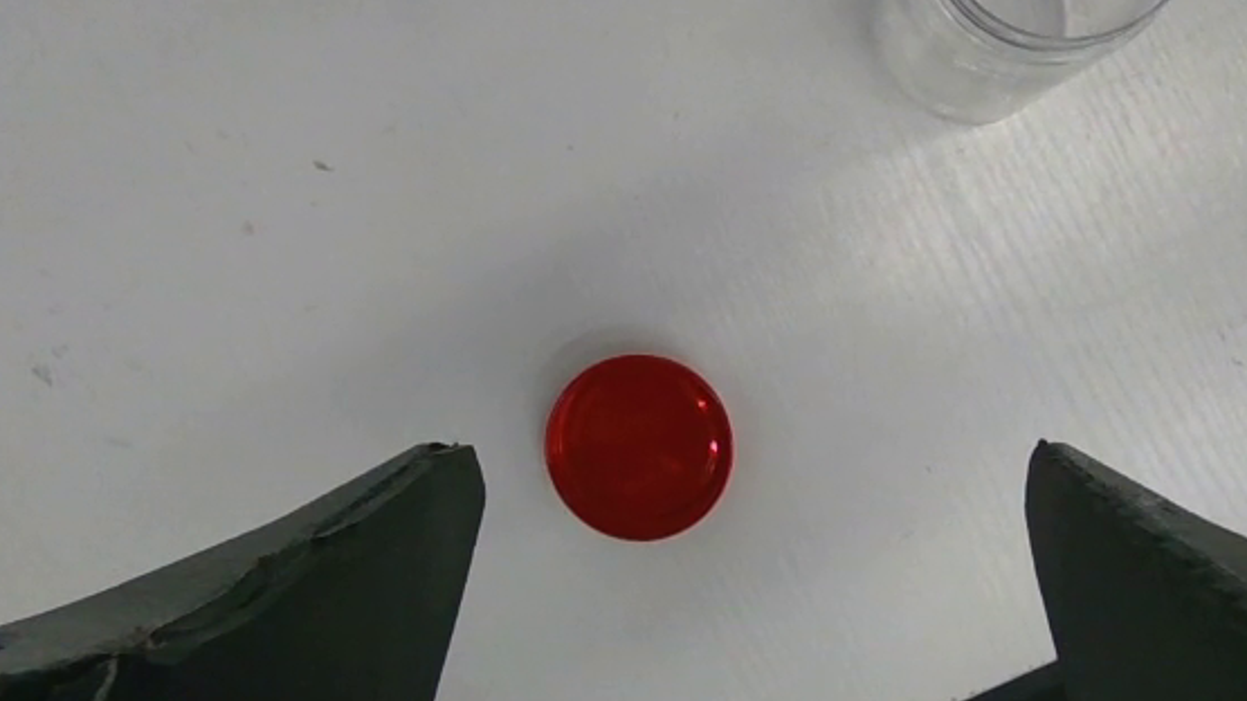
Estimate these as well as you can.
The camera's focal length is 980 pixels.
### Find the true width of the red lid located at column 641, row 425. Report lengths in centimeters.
It measures about 6.4 cm.

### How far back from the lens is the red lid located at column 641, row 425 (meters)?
About 0.338 m.

